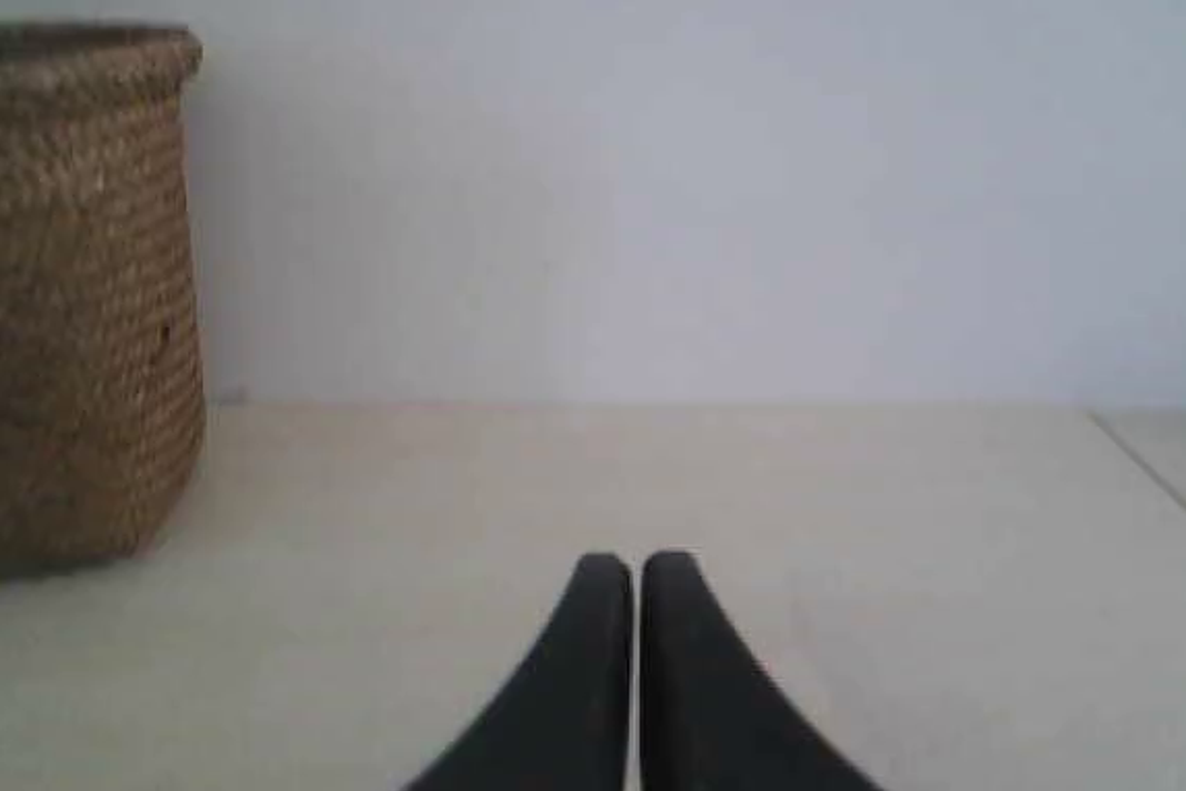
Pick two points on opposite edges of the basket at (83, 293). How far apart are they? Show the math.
Physical size ≈ 30.0 cm
Opposite edges: (98, 25), (98, 564)
Size in pixels = 564 - 25 = 539 px
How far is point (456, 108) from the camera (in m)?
0.62
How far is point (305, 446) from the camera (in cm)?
63.6
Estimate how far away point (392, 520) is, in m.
0.56
